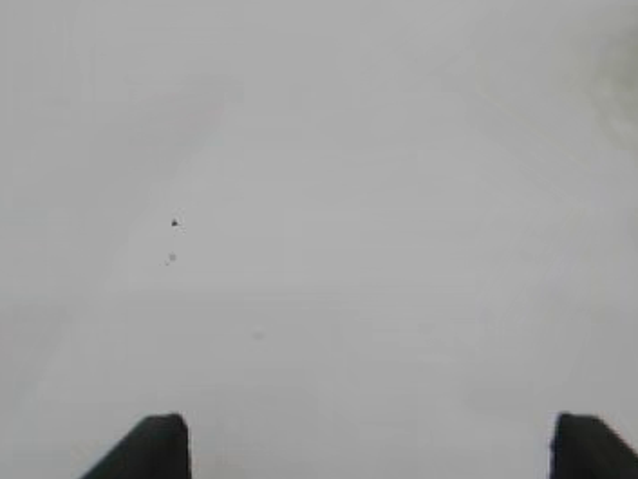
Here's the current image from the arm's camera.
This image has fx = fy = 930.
Please report the distance between the lens and point (302, 141). (Unit: centimeters) Roughly is fine.
about 43 centimetres
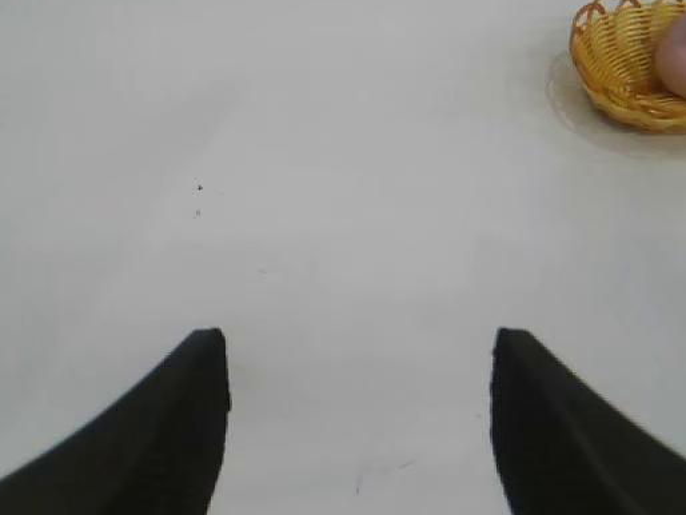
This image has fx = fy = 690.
Please report the distance between the lens and point (510, 450). (Unit: centimeters) Roughly is fine.
about 11 centimetres
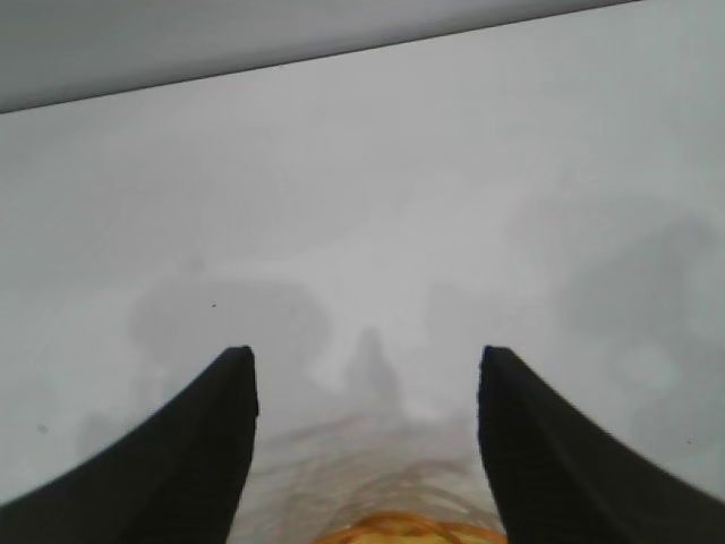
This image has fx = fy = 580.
Please report the distance between the lens and point (477, 103). (Unit: centimeters) Roughly is fine.
about 34 centimetres
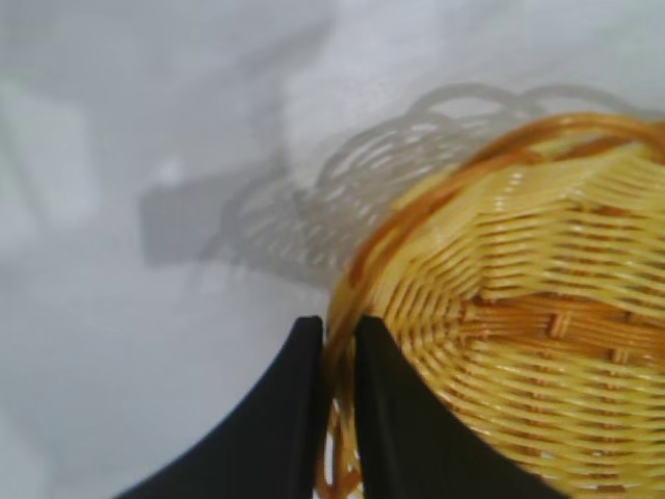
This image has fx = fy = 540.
Please report the distance between the lens and point (51, 155). (Unit: centimeters) Roughly is fine.
about 13 centimetres
